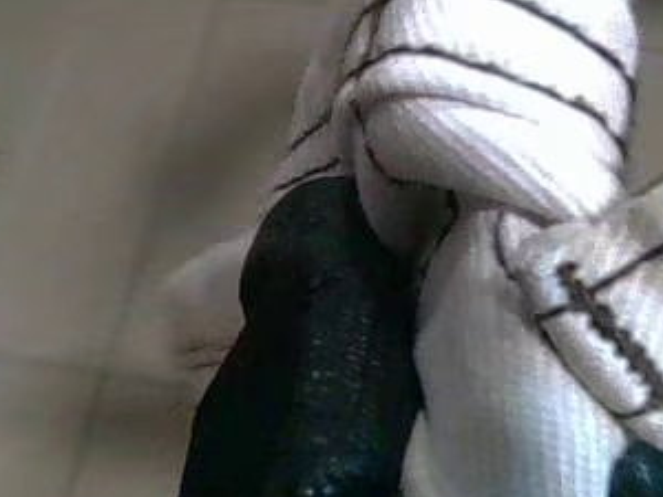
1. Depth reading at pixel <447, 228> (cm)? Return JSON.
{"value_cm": 6.5}
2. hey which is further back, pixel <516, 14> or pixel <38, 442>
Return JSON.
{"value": "pixel <38, 442>"}
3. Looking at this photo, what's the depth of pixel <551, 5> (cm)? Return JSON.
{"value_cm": 6.5}
